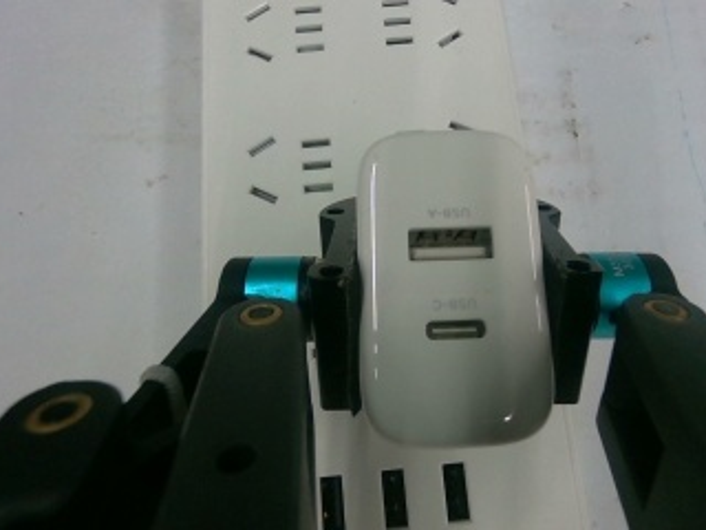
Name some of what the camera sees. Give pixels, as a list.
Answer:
- white charger (451,283)

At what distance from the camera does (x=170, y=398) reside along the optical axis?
7.0 cm

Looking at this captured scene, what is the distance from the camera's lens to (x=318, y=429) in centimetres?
11.2

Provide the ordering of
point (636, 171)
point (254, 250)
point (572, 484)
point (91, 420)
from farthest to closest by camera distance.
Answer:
point (636, 171), point (254, 250), point (572, 484), point (91, 420)

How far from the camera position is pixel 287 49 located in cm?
13.6

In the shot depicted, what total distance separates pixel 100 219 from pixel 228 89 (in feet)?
0.21

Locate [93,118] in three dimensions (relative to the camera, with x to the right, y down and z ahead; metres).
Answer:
(-0.088, -0.050, 0.171)

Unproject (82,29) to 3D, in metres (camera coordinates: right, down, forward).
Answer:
(-0.096, -0.084, 0.180)

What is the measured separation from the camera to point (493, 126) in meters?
0.12

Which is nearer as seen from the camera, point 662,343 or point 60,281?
point 662,343

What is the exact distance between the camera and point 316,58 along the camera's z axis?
135 mm

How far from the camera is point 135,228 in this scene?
0.16m

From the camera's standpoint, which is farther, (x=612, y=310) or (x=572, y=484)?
(x=572, y=484)

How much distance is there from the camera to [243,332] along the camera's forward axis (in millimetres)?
73

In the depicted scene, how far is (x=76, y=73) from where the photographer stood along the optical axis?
0.576 feet

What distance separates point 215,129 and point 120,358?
75 mm

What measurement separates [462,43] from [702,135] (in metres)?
0.09

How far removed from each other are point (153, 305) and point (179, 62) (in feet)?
0.28
